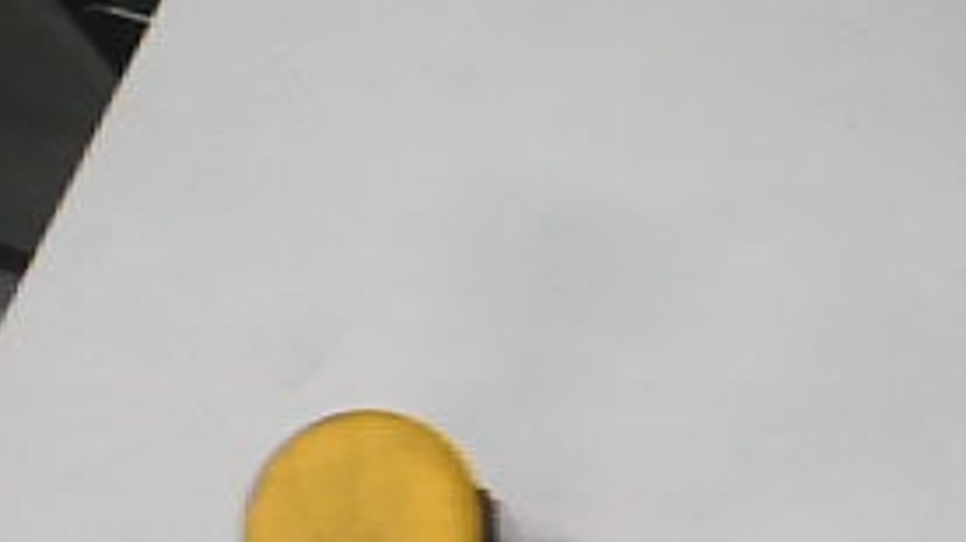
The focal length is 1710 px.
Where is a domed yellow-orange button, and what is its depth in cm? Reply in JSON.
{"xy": [362, 519], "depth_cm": 26.5}
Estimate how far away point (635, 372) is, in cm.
35.0
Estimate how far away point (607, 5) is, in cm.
38.4
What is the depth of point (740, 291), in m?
0.355
